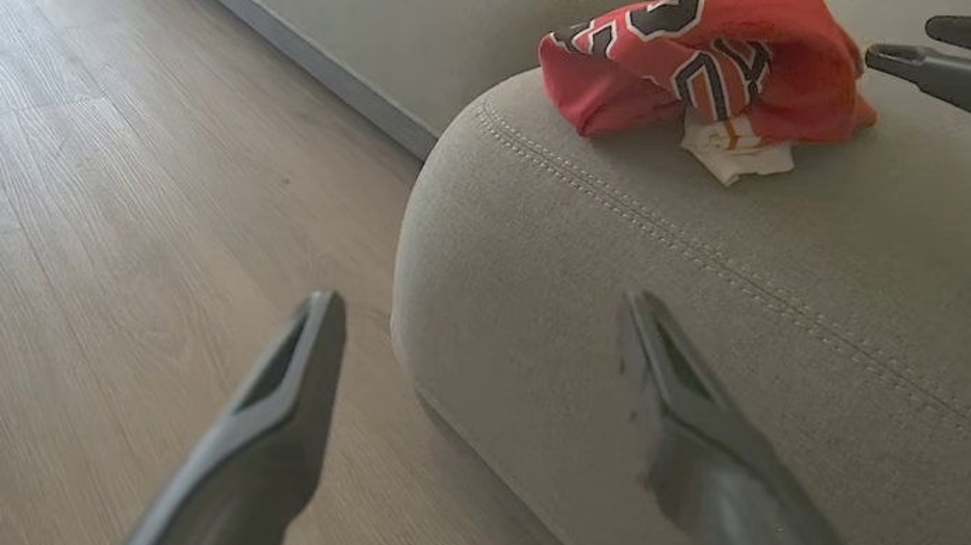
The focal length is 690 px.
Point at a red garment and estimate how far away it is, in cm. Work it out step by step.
Position in the image: (738, 49)
Edges: (545, 85), (859, 57)
Size in pixels = √((859 - 545)² + (85 - 57)²) = 315 px
Physical size ≈ 16.3 cm
Distance from the camera = focal length · physical size / size in pixels = 690 · 16.3 / 315 = 35.7 cm
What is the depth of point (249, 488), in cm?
7.3
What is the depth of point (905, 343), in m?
0.30
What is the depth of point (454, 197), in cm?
45.2
